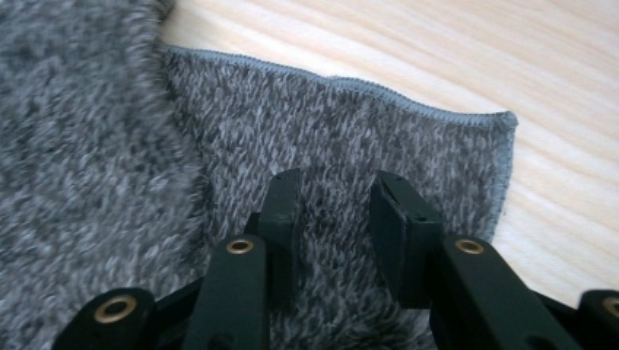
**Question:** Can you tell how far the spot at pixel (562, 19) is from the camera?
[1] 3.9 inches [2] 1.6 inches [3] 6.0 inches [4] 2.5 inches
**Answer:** 3

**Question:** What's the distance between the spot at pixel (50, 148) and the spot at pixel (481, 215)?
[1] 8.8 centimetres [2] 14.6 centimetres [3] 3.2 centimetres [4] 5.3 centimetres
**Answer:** 2

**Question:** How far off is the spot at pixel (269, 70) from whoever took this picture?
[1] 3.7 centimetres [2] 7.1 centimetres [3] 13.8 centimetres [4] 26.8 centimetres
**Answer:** 3

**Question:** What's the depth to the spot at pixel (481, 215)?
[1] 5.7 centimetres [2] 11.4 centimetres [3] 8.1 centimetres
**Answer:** 2

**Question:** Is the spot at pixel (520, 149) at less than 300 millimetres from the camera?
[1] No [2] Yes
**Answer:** 2

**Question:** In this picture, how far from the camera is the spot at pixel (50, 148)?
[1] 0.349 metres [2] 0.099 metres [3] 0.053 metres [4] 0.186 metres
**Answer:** 2

